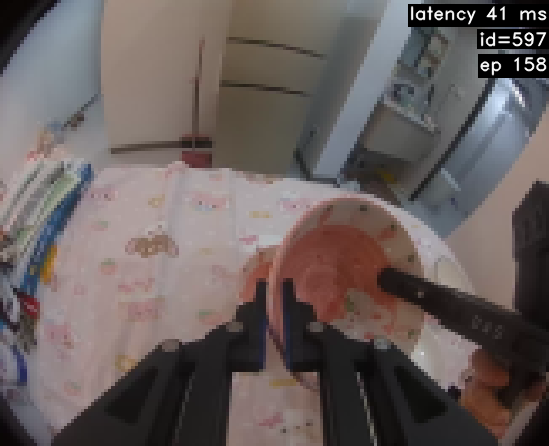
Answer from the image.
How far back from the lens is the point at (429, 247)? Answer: 445 mm
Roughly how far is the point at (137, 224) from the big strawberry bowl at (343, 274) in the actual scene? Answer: 309 mm
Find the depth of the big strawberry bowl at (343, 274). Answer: 163 mm
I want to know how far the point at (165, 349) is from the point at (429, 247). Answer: 591 mm
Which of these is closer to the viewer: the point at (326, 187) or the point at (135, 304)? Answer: the point at (135, 304)
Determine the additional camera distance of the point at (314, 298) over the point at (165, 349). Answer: 92 mm
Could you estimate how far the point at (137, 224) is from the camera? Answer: 290 mm
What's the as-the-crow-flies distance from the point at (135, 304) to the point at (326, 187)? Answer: 433 mm
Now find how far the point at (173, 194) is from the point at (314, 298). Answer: 294 mm
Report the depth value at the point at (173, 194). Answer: 331 mm
